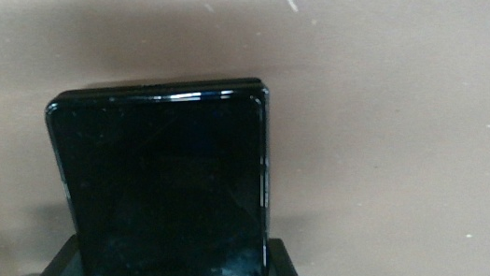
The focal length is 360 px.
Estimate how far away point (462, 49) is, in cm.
13.3
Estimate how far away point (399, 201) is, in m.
0.15
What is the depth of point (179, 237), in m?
0.13
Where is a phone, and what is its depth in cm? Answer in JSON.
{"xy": [162, 164], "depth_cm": 12.1}
